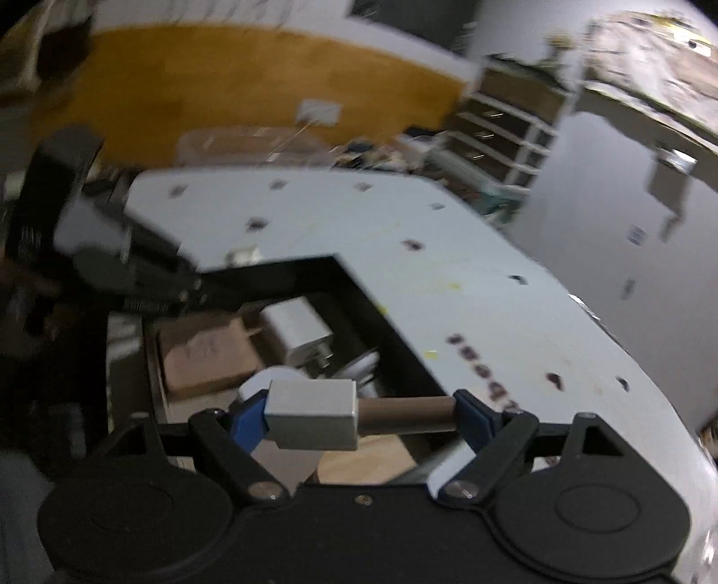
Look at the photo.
In this photo, of the box at 386,324 and pixel 477,90, the more distant one is pixel 477,90.
Measured from the camera, pixel 377,472 is 204 mm away.
The camera's distance to pixel 154,305 comes out to 179 mm.
The additional distance from the camera to pixel 577,210, beyond pixel 354,232, is 537 mm.
The real-world distance between pixel 354,232 and the box at 386,324 is approximately 275 mm.
